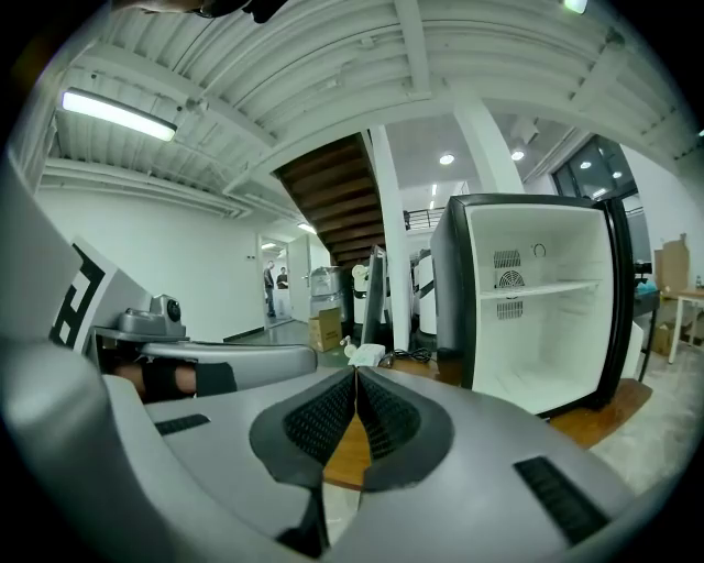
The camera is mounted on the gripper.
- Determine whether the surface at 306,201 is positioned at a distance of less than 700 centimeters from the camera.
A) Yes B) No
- A) Yes
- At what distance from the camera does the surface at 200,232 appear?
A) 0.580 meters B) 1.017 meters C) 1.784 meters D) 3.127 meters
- D) 3.127 meters
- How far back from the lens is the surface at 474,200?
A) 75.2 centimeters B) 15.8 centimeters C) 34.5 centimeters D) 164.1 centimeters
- C) 34.5 centimeters
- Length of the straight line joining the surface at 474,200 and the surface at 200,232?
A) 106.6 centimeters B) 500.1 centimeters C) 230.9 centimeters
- B) 500.1 centimeters
